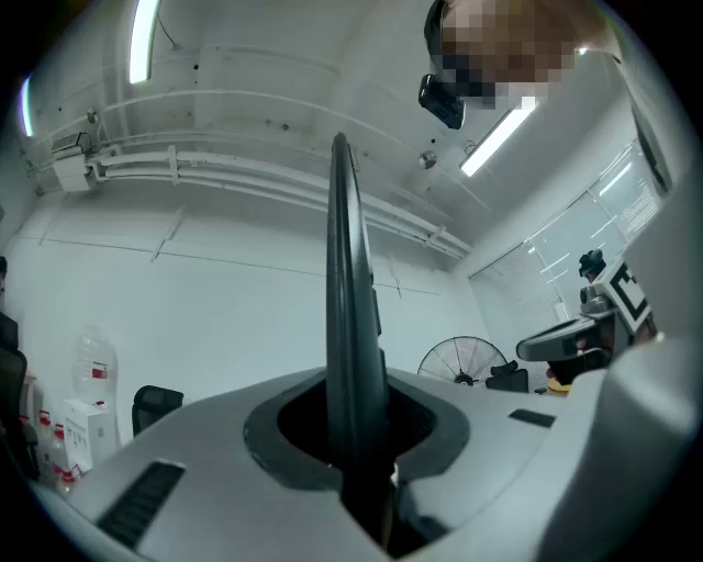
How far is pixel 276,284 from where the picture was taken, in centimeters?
117.3

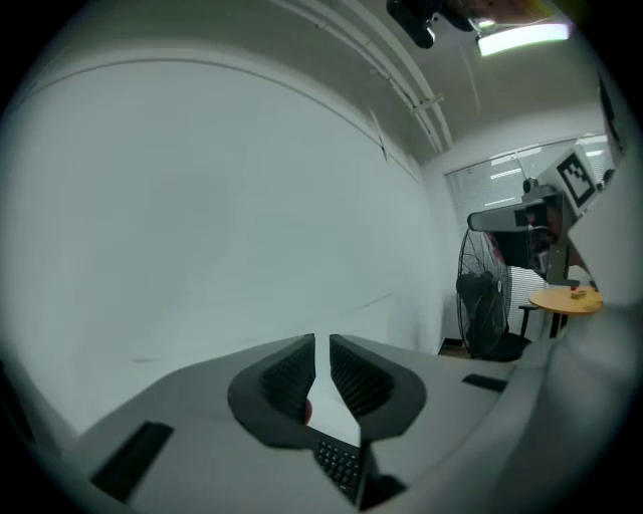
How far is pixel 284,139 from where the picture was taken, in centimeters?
44.2

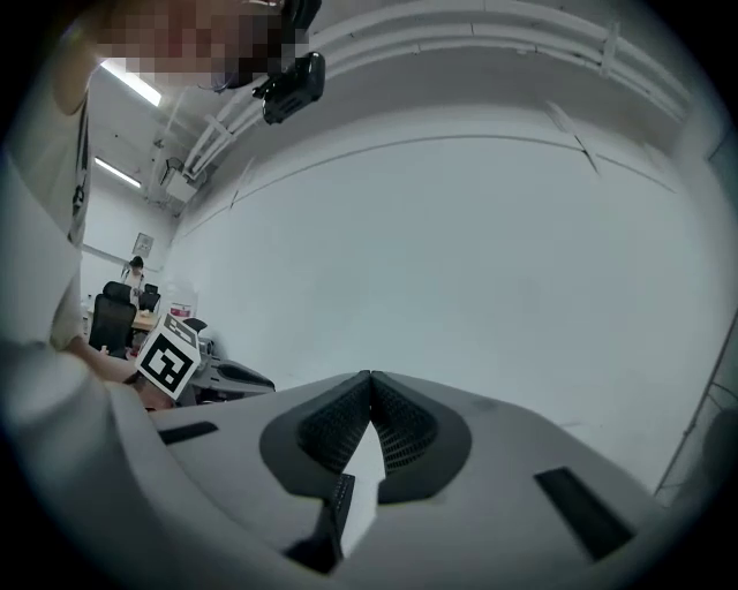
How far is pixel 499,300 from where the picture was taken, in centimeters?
40.5

